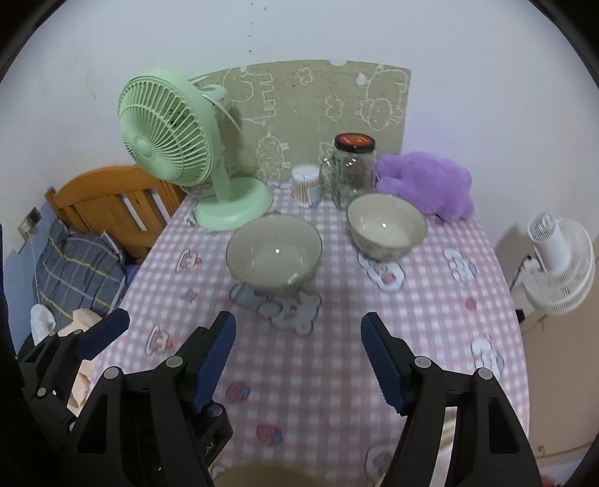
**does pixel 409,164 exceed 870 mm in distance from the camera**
no

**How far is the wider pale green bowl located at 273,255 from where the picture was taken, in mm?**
The wider pale green bowl located at 273,255 sits about 349 mm away.

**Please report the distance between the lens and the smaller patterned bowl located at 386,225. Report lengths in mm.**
Close to 365 mm.

